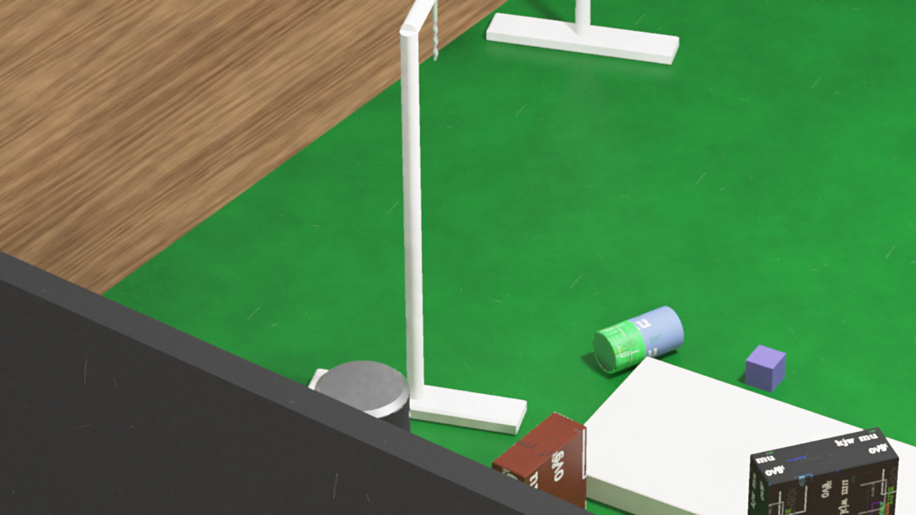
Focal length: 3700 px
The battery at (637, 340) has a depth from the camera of 2.75 m.
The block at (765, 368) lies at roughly 2.73 m from the camera.
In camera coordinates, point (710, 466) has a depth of 2.63 m.
